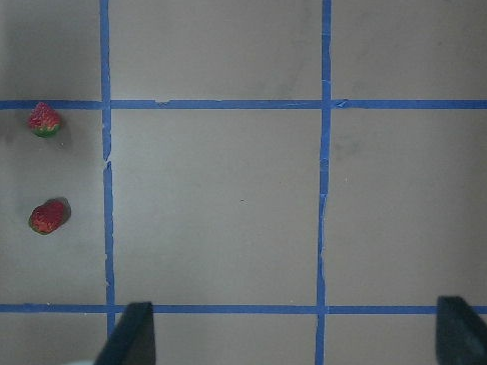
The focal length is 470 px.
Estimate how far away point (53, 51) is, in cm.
51.1
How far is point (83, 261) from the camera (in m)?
0.535
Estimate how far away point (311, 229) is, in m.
0.532
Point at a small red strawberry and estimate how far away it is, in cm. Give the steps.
Pixel: (45, 119)
Edges: (32, 111), (56, 131)
Span in pixels = √((56 - 32)² + (131 - 111)²) = 31 px
Real span ≈ 3.2 cm
Depth = focal length × real span / span in pixels = 470 × 3.2 / 31 = 48.5 cm
